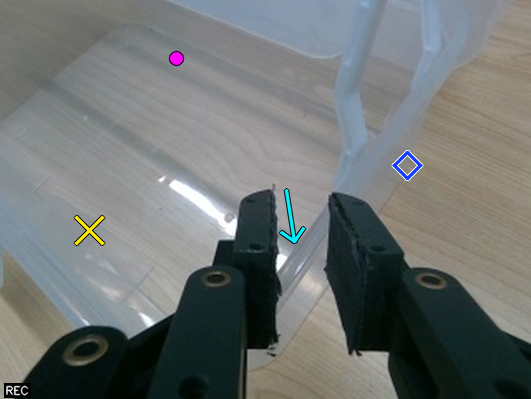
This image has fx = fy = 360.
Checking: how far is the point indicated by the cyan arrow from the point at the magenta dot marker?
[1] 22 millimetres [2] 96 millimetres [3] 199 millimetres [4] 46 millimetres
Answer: [3] 199 millimetres
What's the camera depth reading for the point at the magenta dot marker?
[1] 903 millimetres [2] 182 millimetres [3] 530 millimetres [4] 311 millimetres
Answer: [4] 311 millimetres
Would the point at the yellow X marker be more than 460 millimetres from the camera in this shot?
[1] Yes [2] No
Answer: [2] No
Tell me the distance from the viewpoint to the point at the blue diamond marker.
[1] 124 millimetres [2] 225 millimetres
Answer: [2] 225 millimetres
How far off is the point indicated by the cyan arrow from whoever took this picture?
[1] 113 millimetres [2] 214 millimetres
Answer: [2] 214 millimetres
